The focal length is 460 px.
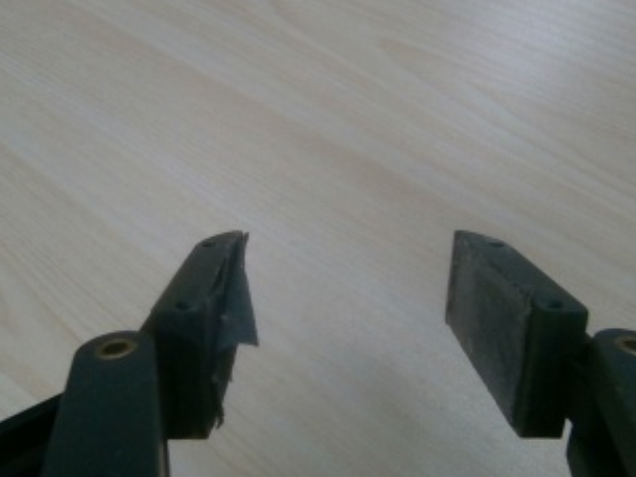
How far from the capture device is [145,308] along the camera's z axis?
0.526 ft

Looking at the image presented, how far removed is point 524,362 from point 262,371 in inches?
3.72

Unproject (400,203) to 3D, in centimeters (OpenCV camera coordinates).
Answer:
(3.2, -1.3, 17.7)

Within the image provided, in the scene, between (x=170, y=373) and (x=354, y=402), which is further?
(x=354, y=402)

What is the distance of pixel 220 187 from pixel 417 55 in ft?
0.366

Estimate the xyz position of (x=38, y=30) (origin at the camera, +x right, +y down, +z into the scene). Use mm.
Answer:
(-143, -106, 226)

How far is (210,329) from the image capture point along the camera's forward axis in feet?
0.237

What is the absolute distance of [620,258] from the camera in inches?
6.55

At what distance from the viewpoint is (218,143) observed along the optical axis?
0.192 m

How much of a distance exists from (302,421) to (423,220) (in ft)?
0.277

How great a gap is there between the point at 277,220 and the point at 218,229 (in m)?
0.023

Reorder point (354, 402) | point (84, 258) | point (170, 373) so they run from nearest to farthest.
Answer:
point (170, 373)
point (354, 402)
point (84, 258)

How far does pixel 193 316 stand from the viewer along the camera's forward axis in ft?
0.224

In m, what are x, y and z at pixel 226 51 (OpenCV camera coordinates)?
(-0.044, -0.090, 0.216)

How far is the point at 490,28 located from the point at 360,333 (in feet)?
0.536

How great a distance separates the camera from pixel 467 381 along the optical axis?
0.486 feet

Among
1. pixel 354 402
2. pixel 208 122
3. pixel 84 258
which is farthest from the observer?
pixel 208 122

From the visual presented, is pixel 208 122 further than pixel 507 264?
Yes

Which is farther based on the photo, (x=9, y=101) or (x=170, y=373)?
(x=9, y=101)

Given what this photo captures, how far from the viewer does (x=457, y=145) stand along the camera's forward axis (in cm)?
18.9

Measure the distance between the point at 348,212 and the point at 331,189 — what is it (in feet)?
0.040

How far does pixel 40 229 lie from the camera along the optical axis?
0.175m

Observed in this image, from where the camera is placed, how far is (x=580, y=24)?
0.219 m
